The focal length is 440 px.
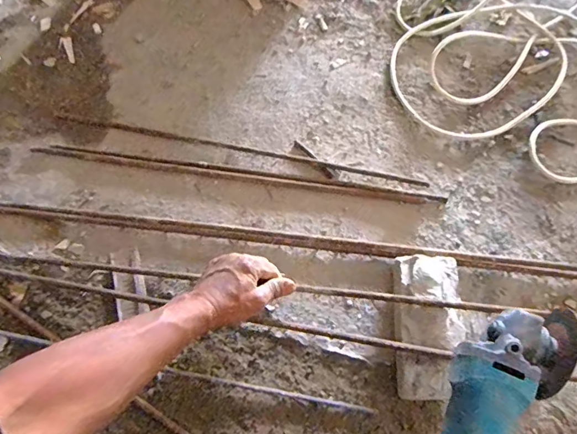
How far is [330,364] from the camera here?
1.955ft

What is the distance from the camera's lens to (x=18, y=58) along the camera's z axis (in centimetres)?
85.2

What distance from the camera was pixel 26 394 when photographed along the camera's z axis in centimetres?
33.6

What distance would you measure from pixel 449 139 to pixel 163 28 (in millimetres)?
588

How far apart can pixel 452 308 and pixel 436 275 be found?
0.149 ft

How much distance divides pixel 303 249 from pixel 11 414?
421 mm

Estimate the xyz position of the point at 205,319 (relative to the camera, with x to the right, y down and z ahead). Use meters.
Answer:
(-0.095, 0.116, 0.504)

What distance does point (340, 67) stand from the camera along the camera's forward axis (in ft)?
2.69

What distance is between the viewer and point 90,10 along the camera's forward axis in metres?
0.89

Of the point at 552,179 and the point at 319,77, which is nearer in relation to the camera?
the point at 552,179

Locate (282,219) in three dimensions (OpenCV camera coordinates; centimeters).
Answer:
(-1.0, 0.4, 68.9)

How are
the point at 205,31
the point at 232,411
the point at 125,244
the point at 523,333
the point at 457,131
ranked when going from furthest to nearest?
1. the point at 205,31
2. the point at 457,131
3. the point at 125,244
4. the point at 232,411
5. the point at 523,333

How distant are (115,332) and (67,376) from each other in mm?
63

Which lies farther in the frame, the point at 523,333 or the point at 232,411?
the point at 232,411

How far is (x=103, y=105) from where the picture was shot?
2.605ft

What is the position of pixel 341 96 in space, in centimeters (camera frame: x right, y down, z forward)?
(9.5, -21.4, 78.8)

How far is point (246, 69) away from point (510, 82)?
481 millimetres

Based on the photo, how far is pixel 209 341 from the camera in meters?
0.61

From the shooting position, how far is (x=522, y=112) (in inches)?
30.23

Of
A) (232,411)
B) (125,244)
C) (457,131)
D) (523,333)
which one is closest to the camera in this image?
(523,333)

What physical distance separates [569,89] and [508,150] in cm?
19.1

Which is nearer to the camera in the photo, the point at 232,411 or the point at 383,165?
the point at 232,411

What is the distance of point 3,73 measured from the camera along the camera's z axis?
0.84 metres
